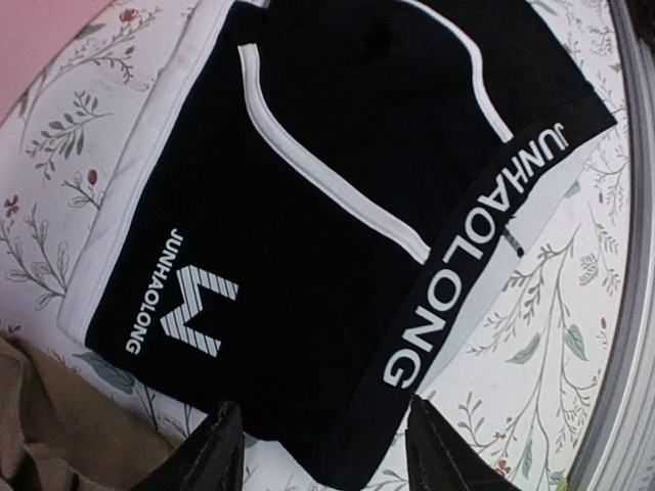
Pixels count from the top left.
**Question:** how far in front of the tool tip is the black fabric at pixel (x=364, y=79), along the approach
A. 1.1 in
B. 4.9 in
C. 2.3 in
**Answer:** B

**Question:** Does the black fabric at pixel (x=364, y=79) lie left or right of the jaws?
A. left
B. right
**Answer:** B

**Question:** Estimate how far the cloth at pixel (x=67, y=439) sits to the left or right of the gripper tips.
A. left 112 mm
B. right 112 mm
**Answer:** A

